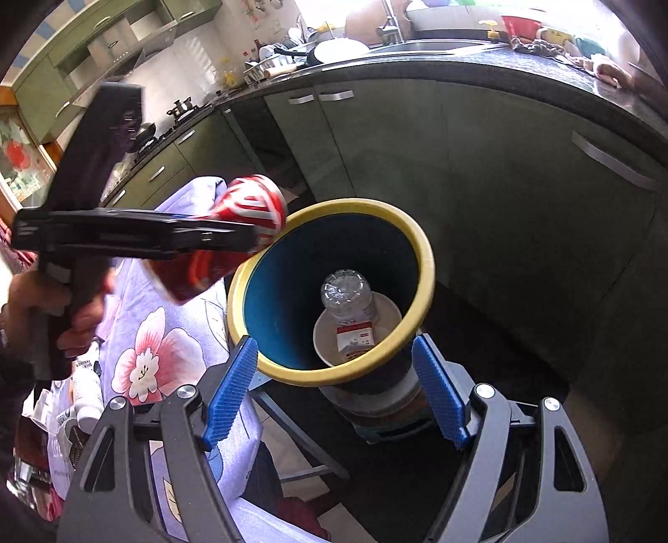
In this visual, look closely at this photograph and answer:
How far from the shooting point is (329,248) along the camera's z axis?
0.360 m

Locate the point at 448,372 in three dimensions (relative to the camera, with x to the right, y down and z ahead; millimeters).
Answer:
(43, 35, 82)

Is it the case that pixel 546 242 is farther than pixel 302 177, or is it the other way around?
pixel 302 177

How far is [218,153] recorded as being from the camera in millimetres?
1597

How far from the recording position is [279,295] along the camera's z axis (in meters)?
0.354

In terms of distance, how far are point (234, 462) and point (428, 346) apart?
187mm

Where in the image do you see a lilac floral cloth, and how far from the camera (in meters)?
(146,355), 0.219 meters

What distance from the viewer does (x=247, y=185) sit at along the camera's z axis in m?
0.170

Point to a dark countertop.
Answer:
[501, 71]

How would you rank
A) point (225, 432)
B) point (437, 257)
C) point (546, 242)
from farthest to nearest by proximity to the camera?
1. point (437, 257)
2. point (546, 242)
3. point (225, 432)

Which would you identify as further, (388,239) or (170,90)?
(170,90)

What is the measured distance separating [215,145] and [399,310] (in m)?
1.809

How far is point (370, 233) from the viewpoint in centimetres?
32.2

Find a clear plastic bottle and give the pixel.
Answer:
(349, 301)

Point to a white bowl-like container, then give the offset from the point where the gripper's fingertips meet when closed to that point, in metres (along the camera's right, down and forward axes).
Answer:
[388, 313], offset (0.079, 0.017, 0.223)

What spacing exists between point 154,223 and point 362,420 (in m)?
0.484

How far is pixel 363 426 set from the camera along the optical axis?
1.542 ft

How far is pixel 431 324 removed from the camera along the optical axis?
0.832m

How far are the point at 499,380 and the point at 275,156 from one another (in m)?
1.419

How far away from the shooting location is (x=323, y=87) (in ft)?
1.795

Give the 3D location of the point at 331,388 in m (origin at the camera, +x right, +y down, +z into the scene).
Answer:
(-0.001, 0.199, 0.425)

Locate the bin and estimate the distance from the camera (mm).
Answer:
[422,247], 237 mm
